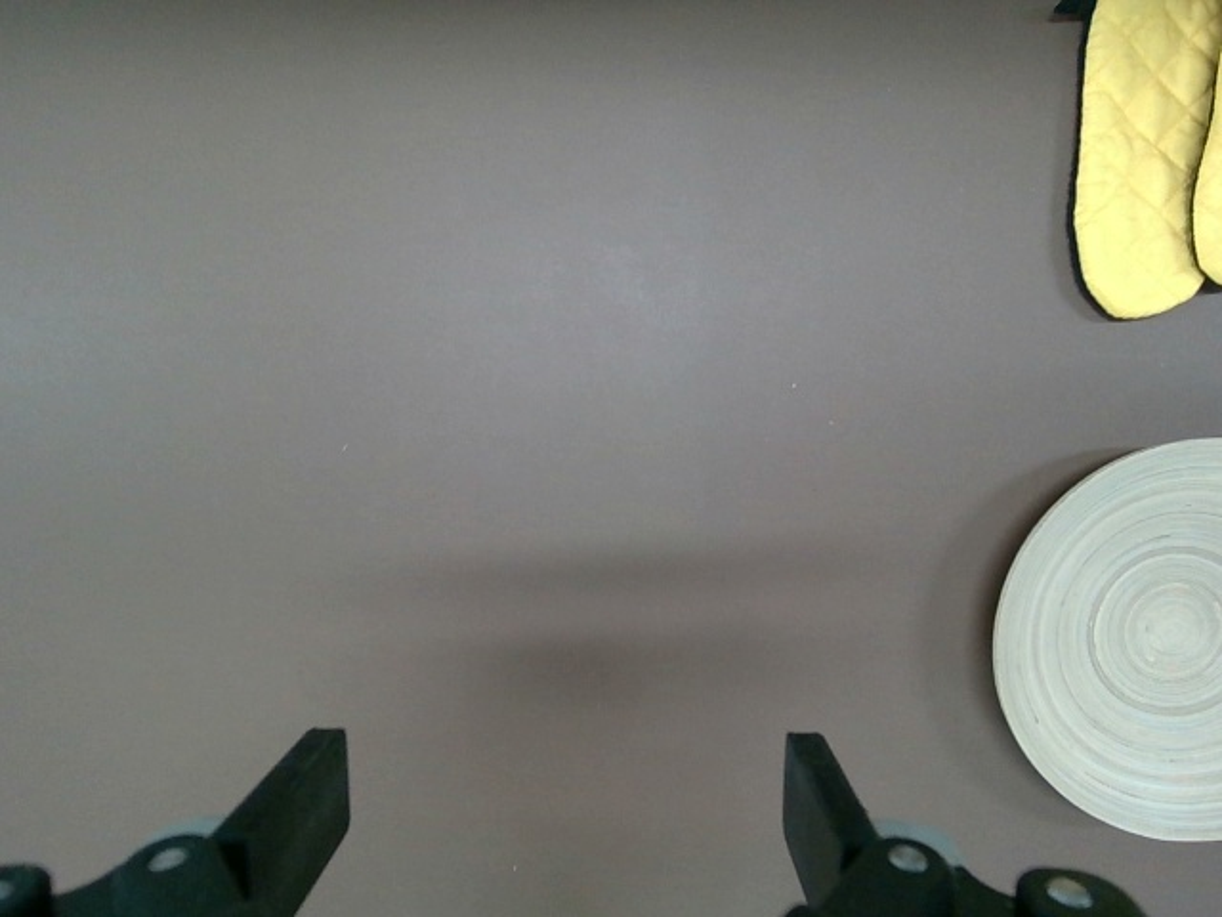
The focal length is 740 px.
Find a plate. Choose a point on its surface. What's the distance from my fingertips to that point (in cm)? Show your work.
Where the fingertips would meet: pixel (570, 746), depth ~ 16.4 cm
Plate: pixel (1110, 612), depth ~ 54.5 cm
Ahead = object depth - fingertip depth = 54.5 - 16.4 = 38.1 cm
Right of the fingertips ~ 37.7 cm
Down from the fingertips ~ 4.6 cm
Distance = sqrt(ahead**2 + right**2 + down**2) = sqrt(38.1**2 + 37.7**2 + 4.6**2) = 53.8 cm
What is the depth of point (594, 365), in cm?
55.2
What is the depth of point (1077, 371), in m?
0.55
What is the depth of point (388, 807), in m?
0.58
